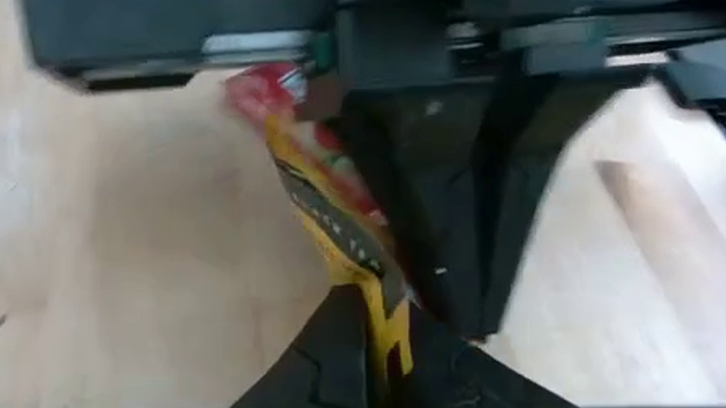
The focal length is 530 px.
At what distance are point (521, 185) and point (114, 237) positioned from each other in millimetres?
99

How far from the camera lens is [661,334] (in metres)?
0.171

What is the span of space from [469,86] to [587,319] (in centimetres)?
9.1

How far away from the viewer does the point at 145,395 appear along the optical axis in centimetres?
10.6

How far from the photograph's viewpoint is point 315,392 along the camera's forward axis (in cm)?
6.2

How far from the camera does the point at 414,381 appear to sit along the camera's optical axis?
0.230ft

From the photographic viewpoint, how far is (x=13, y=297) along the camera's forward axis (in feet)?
0.348

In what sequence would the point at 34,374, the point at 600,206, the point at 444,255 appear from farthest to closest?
the point at 600,206
the point at 444,255
the point at 34,374

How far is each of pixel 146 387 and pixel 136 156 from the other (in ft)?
0.203

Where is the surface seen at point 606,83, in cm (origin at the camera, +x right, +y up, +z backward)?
(5.1, 2.5, -11.5)

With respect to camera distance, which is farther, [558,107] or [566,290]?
[566,290]

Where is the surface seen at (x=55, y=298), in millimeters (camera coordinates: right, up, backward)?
(-68, -21, -109)

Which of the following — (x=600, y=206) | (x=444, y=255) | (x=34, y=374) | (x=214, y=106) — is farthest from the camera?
(x=600, y=206)

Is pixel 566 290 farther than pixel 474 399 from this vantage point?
Yes

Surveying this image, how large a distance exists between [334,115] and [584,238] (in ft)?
0.355

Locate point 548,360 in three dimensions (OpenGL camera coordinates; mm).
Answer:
(50, -43, -149)

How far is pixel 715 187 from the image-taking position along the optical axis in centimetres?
22.8

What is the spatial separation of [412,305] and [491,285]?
45 mm

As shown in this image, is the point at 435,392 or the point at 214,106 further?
the point at 214,106

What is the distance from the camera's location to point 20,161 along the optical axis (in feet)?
0.405

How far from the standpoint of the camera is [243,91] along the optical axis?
0.153 metres

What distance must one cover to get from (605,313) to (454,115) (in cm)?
9.2

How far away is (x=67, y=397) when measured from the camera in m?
0.100
